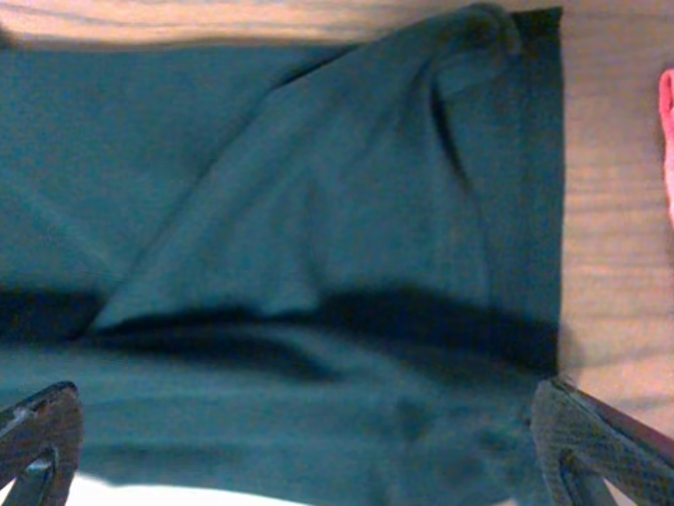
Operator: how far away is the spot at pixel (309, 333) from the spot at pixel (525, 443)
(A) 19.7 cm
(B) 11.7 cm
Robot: B
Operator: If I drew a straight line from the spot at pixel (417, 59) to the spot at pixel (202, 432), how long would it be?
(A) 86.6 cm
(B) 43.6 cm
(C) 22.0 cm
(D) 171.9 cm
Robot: C
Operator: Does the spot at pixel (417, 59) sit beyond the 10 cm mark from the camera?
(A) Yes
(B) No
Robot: A
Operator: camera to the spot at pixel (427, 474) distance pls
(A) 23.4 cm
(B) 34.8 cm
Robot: A
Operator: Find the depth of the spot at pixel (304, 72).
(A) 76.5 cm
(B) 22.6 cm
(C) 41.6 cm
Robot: B
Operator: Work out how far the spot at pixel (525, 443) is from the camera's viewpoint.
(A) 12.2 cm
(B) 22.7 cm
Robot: B
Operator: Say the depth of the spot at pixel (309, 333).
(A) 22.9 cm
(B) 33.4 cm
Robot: A
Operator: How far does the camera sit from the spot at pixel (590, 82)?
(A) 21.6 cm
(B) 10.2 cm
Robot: A
